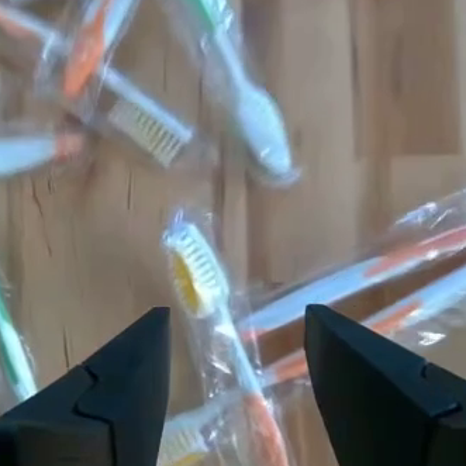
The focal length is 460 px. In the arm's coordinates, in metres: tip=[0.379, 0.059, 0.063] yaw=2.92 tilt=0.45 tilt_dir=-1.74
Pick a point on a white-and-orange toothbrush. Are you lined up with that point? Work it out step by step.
White-and-orange toothbrush: at (197, 271)
Going straight down, the gripper lands at: (234, 308)
Gap right in the picture ≈ -0.013 m
Gap up in the picture ≈ 0.013 m
Picture right, in the arm's axes = (cos(yaw), sin(yaw)) = (cos(2.92), sin(2.92)) = (-0.976, 0.220)
Picture up, in the arm's axes = (-sin(yaw), cos(yaw)) = (-0.220, -0.976)
Move = gap right × picture right + gap up × picture up = -0.013 × (-0.976, 0.220) + 0.013 × (-0.220, -0.976) = (0.010, -0.016) m
New position = tip + move = (0.379, 0.059) + (0.010, -0.016) = (0.389, 0.043) m
Distance to move = √(0.010² + (-0.016)²) = 0.019 m
Lined up (within 0.02 m)? 0.019 < 0.02, so yes
